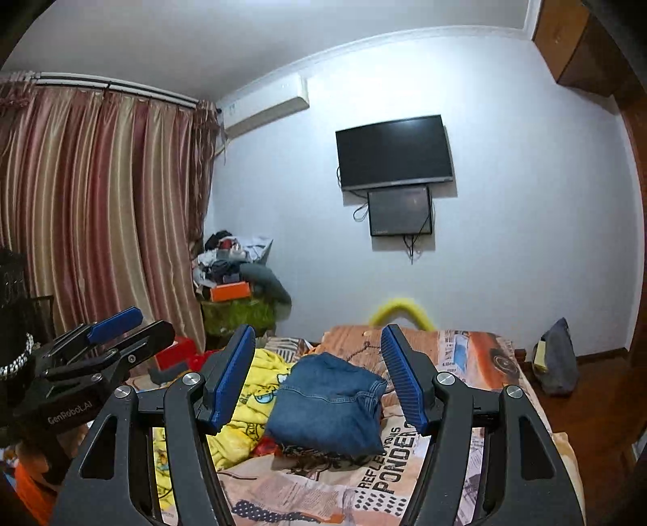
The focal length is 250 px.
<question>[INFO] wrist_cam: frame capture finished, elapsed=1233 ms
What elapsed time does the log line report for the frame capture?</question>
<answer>1233 ms</answer>
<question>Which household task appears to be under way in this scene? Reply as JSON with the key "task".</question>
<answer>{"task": "handling or folding clothes on a bed"}</answer>
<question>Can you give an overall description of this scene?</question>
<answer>A room with pale walls is seen past black gripper arms with blue pads, with clothes lying on a printed cover on a bed. A dark screen and a smaller black panel are mounted on the far wall, with a white air conditioner to their upper left. Striped curtains hang on the left, near a pile of clothes and other items.</answer>
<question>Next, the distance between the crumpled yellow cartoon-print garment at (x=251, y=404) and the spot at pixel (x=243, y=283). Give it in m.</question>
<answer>1.13 m</answer>
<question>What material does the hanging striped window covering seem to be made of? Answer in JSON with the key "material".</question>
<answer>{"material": "fabric"}</answer>
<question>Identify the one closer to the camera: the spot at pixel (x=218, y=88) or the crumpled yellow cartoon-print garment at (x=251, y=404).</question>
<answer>the crumpled yellow cartoon-print garment at (x=251, y=404)</answer>
